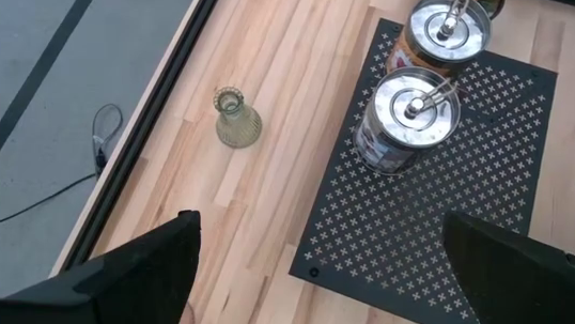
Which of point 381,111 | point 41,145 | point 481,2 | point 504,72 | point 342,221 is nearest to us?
point 381,111

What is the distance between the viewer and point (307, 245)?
0.35 metres

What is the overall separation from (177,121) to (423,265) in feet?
1.32

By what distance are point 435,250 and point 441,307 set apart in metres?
0.05

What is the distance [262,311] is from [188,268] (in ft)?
1.32

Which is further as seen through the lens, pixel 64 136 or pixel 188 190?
pixel 64 136

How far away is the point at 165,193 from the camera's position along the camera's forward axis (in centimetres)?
50.8

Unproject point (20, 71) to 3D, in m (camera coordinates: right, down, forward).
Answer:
(-1.181, -0.402, 1.549)

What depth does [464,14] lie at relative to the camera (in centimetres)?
32.5

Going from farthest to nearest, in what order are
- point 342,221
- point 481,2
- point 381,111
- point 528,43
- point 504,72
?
1. point 528,43
2. point 481,2
3. point 504,72
4. point 342,221
5. point 381,111

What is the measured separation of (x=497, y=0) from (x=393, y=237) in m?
0.40

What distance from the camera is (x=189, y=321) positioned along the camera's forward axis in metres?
0.46

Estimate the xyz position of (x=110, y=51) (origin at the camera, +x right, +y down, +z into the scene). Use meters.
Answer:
(-0.794, -0.494, 1.570)

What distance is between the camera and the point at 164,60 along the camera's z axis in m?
0.56

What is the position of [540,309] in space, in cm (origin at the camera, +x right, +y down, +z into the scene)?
(5.2, 3.0, 6.9)

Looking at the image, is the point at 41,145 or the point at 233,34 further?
the point at 41,145

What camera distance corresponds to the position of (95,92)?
4.961 feet

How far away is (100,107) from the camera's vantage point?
1491mm

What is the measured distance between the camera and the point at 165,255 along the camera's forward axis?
0.08m

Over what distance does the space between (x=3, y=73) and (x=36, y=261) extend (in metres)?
0.86

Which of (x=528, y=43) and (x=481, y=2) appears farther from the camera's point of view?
(x=528, y=43)

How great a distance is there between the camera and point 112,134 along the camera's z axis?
1.46 m

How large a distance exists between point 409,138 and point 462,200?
12.3cm
